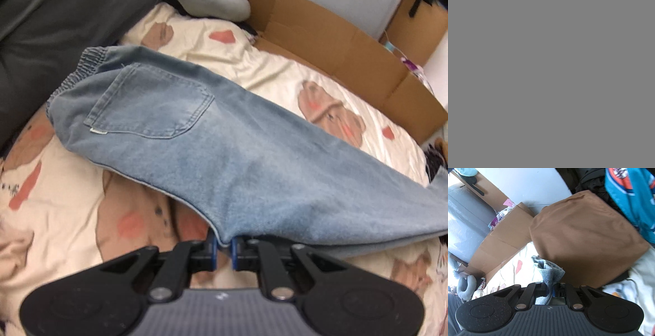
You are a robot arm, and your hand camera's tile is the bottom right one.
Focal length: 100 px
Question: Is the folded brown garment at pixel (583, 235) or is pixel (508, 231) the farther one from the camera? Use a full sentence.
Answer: When the folded brown garment at pixel (583, 235) and pixel (508, 231) are compared by camera distance, the farther is pixel (508, 231).

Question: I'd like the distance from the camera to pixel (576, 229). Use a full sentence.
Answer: From the viewpoint of this photo, pixel (576, 229) is 245 mm away.

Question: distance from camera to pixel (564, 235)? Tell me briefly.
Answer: The depth at pixel (564, 235) is 255 mm.

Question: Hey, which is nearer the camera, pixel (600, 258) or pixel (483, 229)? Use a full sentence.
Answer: Checking pixel (600, 258) against pixel (483, 229), the one with less depth is pixel (600, 258).

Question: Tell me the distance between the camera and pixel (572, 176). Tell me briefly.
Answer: In camera coordinates, pixel (572, 176) has a depth of 451 mm.

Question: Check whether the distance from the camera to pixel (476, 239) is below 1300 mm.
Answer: yep

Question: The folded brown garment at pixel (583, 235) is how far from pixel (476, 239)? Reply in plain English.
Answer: Straight-line distance, pixel (476, 239) to the folded brown garment at pixel (583, 235): 688 mm.

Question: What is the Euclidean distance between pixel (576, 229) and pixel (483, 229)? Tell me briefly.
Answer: Going straight from pixel (576, 229) to pixel (483, 229) covers 623 mm.

